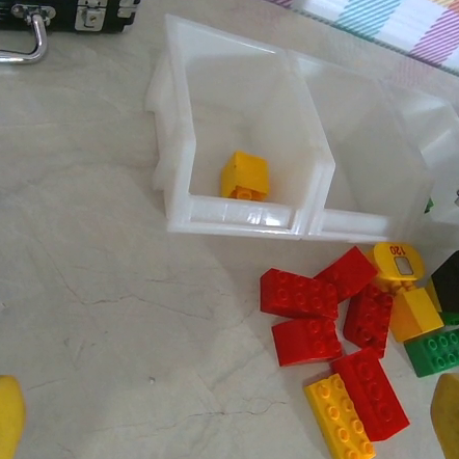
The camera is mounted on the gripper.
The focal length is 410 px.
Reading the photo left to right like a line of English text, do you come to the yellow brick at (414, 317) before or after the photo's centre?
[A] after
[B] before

[A]

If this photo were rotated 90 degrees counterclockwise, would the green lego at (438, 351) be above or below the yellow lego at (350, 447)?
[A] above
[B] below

[A]

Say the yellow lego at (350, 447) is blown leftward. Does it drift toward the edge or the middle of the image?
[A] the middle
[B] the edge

[A]

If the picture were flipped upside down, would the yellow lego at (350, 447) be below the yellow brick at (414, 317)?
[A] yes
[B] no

[B]

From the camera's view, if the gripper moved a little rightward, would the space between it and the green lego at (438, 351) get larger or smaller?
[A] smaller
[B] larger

[A]

